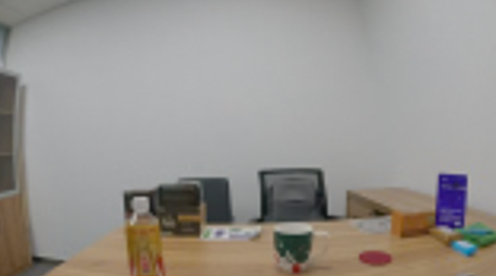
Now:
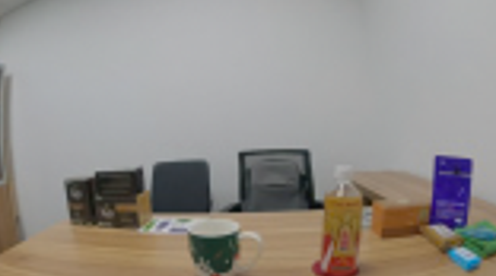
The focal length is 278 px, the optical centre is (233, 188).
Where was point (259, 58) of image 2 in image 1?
[274, 84]
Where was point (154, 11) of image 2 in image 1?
[175, 32]
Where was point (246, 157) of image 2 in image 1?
[266, 175]
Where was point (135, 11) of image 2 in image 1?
[156, 31]
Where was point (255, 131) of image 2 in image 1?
[271, 151]
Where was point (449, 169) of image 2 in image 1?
[449, 184]
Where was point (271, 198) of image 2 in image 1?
[291, 212]
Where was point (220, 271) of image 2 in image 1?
[300, 261]
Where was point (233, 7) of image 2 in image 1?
[251, 34]
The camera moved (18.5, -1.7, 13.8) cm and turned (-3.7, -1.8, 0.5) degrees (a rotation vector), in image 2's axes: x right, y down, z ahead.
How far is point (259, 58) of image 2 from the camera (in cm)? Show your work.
Same point in image 1: (274, 84)
Lens distortion: too large to triangulate
Estimated depth ~ 175.6 cm
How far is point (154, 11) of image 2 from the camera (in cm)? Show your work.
Same point in image 1: (175, 32)
Lens distortion: too large to triangulate
Estimated depth ~ 169.4 cm
